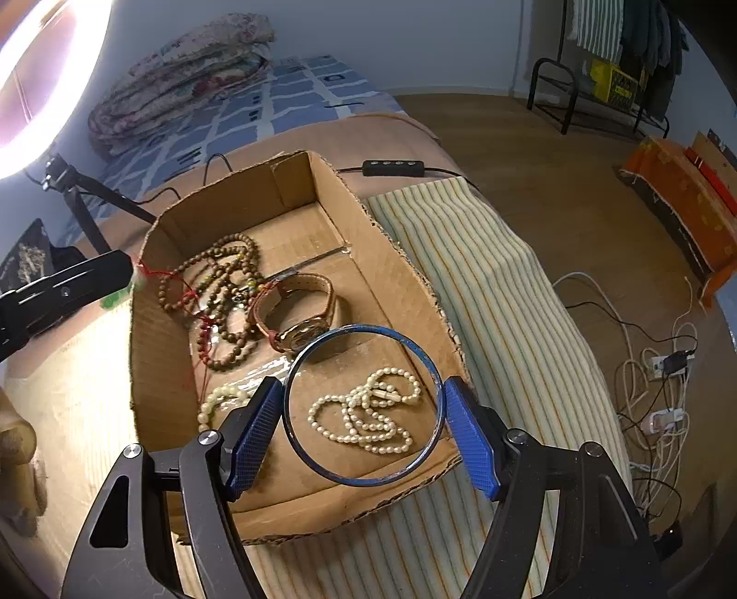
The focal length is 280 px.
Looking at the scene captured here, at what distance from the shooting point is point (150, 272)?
189mm

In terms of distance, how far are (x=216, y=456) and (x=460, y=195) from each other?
290 millimetres

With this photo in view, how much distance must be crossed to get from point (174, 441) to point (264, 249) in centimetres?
17.5

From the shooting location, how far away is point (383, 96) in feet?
1.58

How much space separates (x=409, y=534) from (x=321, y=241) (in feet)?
0.76

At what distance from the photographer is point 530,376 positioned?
0.17 meters

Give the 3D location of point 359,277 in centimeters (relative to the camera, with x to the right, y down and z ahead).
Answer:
(-0.3, -2.3, 22.0)

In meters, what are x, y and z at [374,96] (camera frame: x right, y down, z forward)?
(0.026, -0.447, 0.484)

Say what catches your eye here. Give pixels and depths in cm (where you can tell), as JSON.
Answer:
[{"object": "watch", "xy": [300, 318]}, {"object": "white pearl strand", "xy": [369, 415]}, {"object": "striped cloth", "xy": [484, 286], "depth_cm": 20.7}, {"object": "box", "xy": [406, 286], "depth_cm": 15.8}]

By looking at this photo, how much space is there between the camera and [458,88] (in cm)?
124.4

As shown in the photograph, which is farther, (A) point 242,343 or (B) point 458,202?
(B) point 458,202

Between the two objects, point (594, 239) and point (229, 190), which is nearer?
point (229, 190)

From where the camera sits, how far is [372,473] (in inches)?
5.74

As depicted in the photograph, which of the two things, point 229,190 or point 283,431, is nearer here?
point 283,431

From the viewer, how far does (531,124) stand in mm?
1035

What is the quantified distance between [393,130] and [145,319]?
0.40 m

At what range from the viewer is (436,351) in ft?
0.47

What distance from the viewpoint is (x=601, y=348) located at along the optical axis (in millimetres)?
475
